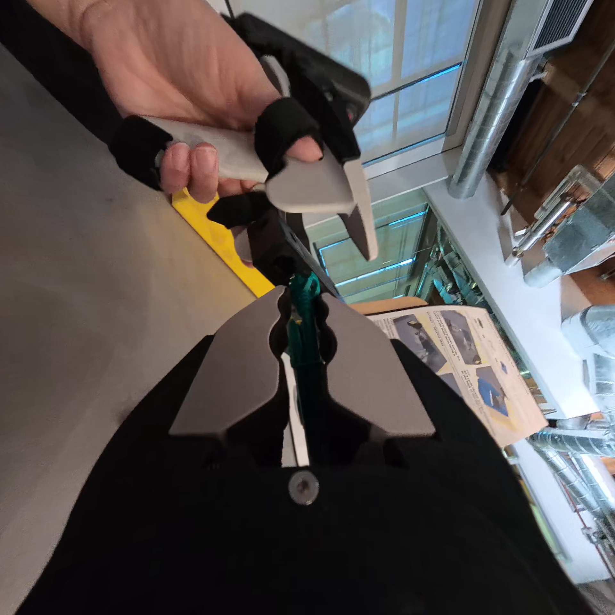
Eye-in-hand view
I need to know which is nearer the camera, the spot at column 193, row 148 or the spot at column 599, row 510.
=> spot at column 193, row 148
please estimate depth for the spot at column 315, row 153
In feet, please. Leave out the unit.
=> 0.5
From where the camera is, is the spot at column 447, row 189 the more distant one compared to the spot at column 584, row 7? (yes/no)
=> yes
Estimate how far from the lens the spot at column 99, row 213 is. In feet, please. Leave out the unit.
=> 0.6
Determine whether the spot at column 472, row 234 is located at a distance greater than 20 feet from the camera. (yes/no)
=> no
What's the length of the vector from the spot at column 193, row 148 to the spot at column 315, row 153? In feet, please. Leave out the unit.
=> 0.2
Tell me the distance between the spot at column 584, row 7 and the spot at column 472, row 234. In feet, please. Leave out the unit.
=> 5.7
